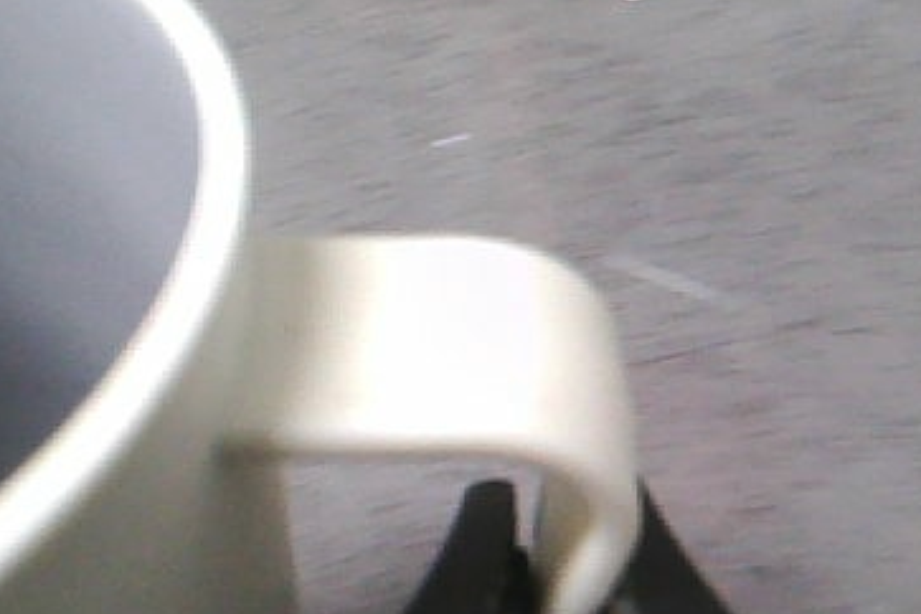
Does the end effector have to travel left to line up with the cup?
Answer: Yes
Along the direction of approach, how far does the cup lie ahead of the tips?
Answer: 1.5 cm
